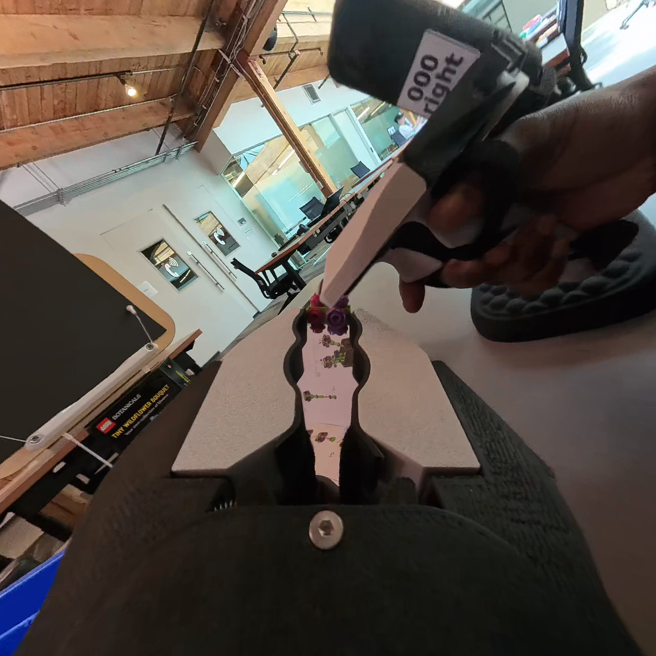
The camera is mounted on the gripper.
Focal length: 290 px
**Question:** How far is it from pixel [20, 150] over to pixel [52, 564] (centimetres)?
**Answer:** Best guess: 502.9 centimetres.

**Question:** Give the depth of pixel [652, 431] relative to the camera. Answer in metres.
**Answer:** About 0.129 metres from the camera.

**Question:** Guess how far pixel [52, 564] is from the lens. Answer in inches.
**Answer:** Roughly 6.8 inches from the viewpoint.

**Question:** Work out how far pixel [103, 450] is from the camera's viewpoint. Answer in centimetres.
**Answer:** Looks like 149.3 centimetres.

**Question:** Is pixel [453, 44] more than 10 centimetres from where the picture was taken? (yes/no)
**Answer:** yes

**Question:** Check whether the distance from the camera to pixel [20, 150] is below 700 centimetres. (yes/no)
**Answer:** yes

